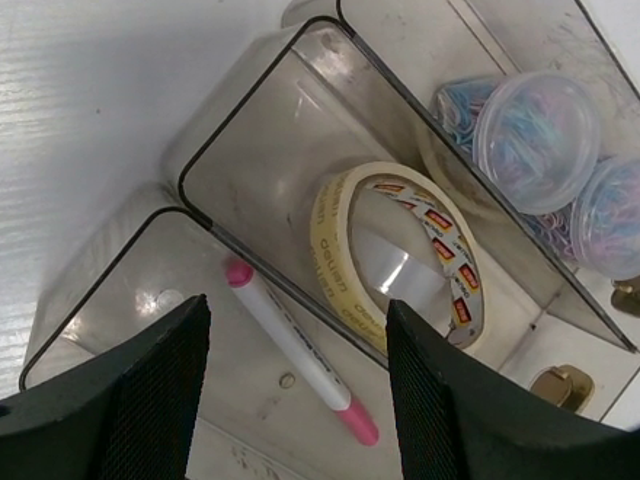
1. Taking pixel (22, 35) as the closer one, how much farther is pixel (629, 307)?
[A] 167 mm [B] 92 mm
[B]
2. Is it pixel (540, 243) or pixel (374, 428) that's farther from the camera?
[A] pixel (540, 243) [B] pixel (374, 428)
[B]
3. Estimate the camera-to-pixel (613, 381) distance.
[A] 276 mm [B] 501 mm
[A]
